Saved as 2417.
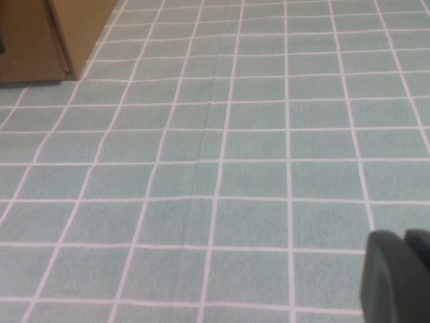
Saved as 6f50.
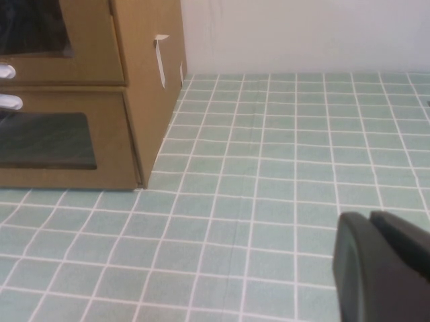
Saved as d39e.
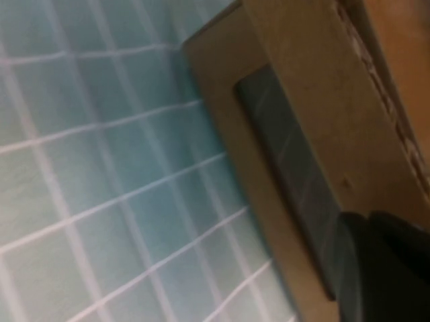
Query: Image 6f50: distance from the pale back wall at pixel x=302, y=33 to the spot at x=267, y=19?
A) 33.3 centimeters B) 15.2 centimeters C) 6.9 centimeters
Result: C
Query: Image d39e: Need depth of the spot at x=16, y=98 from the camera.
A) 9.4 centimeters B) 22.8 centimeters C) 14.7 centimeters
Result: B
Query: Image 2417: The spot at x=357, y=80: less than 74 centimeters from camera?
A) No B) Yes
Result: B
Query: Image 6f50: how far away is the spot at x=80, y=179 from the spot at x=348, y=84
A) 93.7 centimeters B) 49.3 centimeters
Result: B
